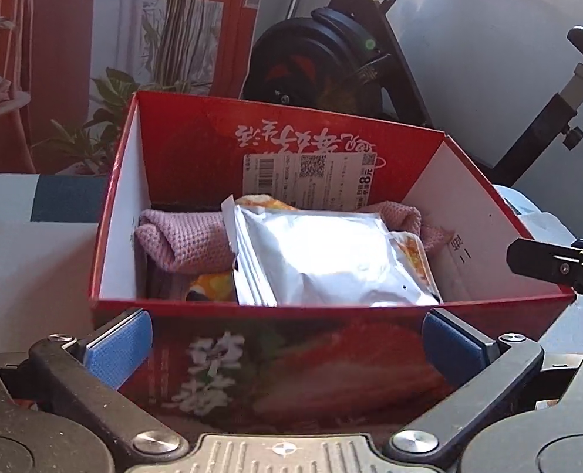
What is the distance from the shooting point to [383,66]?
992mm

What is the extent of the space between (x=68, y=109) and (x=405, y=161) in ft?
1.950

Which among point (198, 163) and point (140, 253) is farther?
point (198, 163)

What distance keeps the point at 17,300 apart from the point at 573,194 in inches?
48.10

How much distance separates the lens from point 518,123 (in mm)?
1033

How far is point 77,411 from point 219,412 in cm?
20.2

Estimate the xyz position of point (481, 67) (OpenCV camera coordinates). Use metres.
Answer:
(0.528, -0.460, 1.067)

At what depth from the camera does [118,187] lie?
0.252 meters

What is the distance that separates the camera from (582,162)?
966 millimetres

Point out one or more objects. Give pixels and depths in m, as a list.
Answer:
- folded pink knitted cloth [182, 238]: 0.297 m
- flat white foil pouch [323, 252]: 0.306 m
- orange-patterned packet [414, 255]: 0.361 m

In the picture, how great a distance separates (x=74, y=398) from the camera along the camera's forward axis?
0.233 ft

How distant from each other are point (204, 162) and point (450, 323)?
30.8cm

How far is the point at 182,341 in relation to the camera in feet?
0.658

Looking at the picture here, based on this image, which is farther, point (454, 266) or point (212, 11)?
point (212, 11)

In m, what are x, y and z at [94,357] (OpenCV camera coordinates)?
(-0.050, 0.031, 0.101)

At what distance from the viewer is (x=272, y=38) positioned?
3.852 ft

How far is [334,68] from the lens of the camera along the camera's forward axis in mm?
1075

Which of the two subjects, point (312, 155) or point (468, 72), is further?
point (468, 72)
